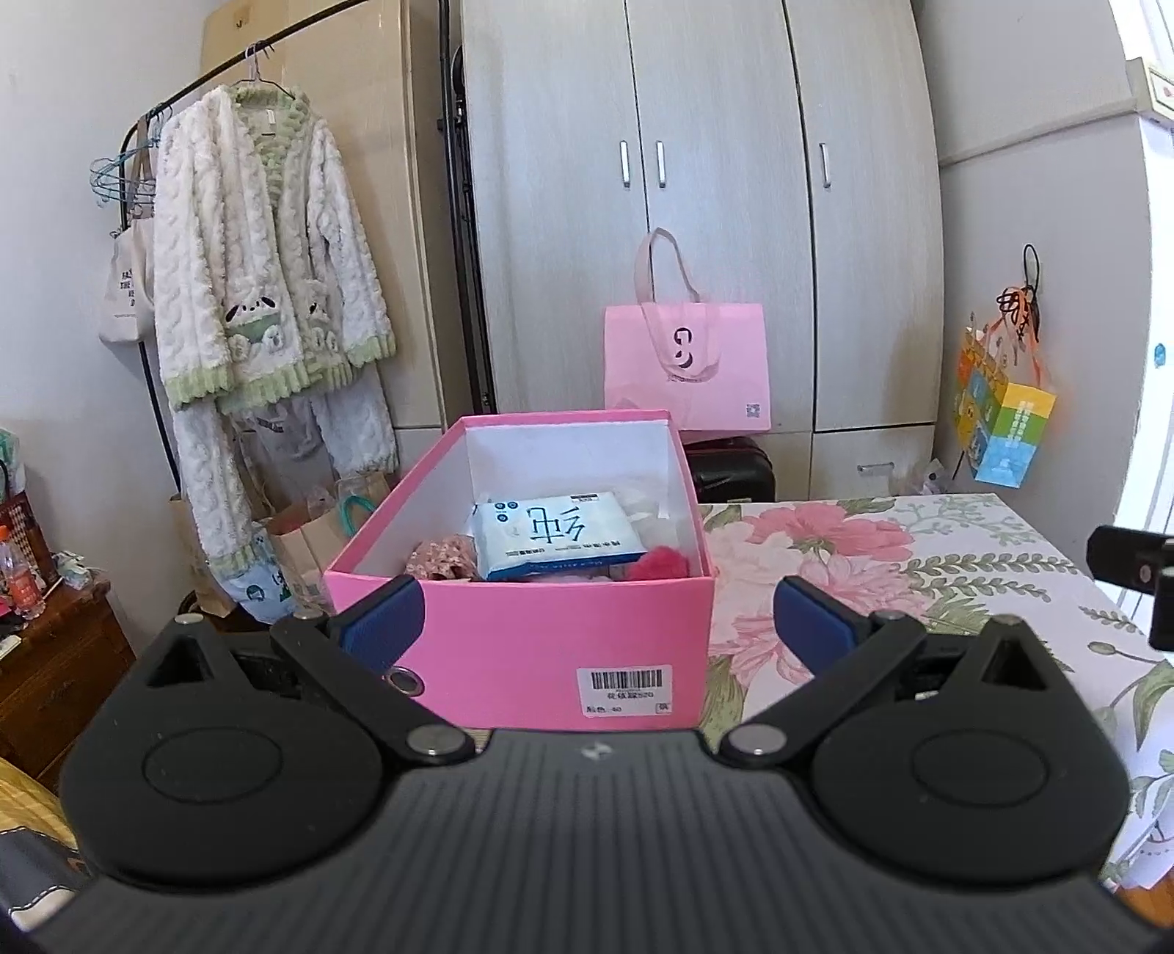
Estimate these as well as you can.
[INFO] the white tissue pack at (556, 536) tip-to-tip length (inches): 4.6
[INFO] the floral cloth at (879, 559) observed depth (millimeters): 433
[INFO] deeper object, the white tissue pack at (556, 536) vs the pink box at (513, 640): white tissue pack
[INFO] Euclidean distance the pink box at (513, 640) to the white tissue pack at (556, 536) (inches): 5.3
